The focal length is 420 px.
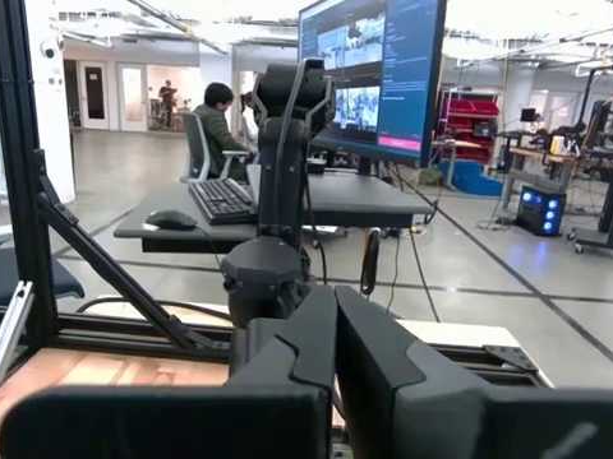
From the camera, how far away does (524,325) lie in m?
2.633

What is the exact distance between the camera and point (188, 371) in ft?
1.910

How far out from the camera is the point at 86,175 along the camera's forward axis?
15.305 feet

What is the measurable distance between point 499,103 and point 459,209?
1.433m

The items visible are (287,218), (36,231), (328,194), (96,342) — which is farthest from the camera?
(328,194)

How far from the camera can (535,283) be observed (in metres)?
3.275

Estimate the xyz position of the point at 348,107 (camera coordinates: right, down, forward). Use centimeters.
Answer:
(11.0, -32.4, 110.3)

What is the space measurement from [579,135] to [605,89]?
2.492 ft

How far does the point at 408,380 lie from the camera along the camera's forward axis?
60mm

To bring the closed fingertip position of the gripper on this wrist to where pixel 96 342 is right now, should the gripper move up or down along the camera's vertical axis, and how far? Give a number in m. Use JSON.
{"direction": "down", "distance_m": 0.151}

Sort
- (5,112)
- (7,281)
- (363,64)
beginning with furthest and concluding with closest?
(7,281) → (363,64) → (5,112)

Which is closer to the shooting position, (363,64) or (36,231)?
(36,231)

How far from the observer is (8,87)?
19.57 inches

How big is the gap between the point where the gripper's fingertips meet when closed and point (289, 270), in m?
0.217

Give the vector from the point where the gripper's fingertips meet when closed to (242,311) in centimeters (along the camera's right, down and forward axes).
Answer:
(-6.0, 4.9, 23.0)

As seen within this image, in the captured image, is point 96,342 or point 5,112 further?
point 96,342

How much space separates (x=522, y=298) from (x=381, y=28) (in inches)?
104.95

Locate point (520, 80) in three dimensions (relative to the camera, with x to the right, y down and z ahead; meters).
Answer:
(2.680, -1.867, 5.234)

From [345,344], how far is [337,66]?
3.789 feet

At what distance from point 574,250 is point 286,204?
4591 millimetres

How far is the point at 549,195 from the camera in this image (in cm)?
434.8

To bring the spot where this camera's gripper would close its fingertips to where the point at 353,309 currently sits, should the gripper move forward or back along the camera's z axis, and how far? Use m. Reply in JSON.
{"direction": "back", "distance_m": 0.022}

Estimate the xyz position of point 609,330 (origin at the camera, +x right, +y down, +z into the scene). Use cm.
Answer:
(190.5, 63.8, 263.1)

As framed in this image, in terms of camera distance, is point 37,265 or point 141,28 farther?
point 141,28

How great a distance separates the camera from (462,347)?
26.44 inches

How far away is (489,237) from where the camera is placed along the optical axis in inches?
170.08

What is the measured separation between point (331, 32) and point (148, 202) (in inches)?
27.71
